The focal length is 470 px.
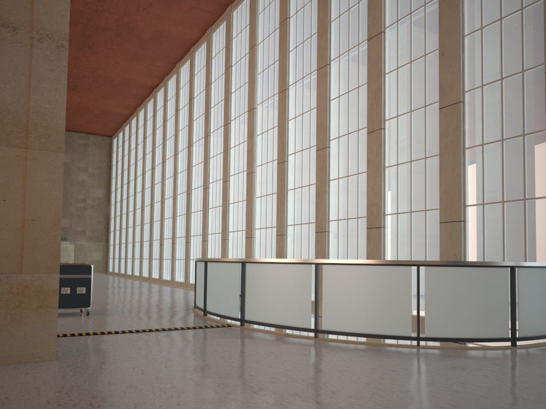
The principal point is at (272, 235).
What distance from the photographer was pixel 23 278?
25.4 feet

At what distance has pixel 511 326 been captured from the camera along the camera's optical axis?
978 centimetres

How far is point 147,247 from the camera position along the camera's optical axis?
1729 inches

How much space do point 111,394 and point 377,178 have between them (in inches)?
508

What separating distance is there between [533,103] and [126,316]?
41.2 feet

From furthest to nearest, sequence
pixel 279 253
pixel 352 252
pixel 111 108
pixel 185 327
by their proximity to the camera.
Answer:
pixel 111 108 > pixel 279 253 > pixel 352 252 > pixel 185 327

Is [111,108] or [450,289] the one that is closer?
[450,289]

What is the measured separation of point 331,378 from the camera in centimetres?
692

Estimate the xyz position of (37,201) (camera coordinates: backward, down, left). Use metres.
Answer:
(-7.88, -0.57, 3.93)

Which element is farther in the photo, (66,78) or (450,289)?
(450,289)

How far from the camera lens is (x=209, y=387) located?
6361 millimetres

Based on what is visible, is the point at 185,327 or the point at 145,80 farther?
the point at 145,80

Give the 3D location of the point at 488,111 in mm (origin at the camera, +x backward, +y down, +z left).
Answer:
(-13143, -3453, -5993)

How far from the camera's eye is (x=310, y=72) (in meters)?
21.1

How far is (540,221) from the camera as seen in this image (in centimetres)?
1172

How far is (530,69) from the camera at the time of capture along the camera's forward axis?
1207 cm

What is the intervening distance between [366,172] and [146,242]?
3098cm

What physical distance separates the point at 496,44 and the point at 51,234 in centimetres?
1227

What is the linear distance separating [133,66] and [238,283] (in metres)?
31.9

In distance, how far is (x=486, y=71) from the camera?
1325cm

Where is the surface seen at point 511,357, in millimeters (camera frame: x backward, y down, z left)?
(-8744, 2258, -4422)

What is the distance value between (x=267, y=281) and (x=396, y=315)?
323cm

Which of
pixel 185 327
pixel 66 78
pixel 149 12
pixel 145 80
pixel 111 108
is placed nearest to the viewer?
pixel 66 78
